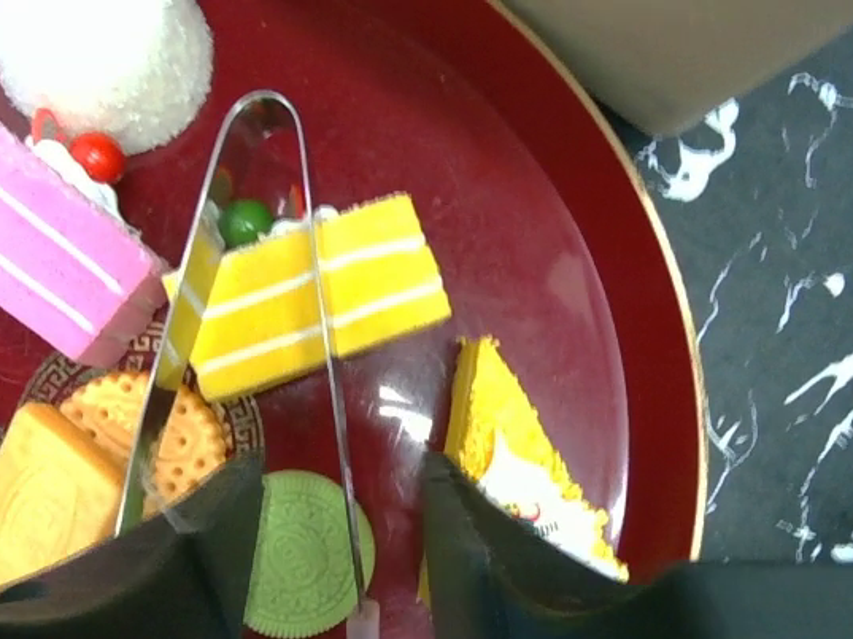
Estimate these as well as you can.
- axial distance tip to the red plate at (448,118) (cm): 10.3
- the red plate at (448,118) left or right of hand: right
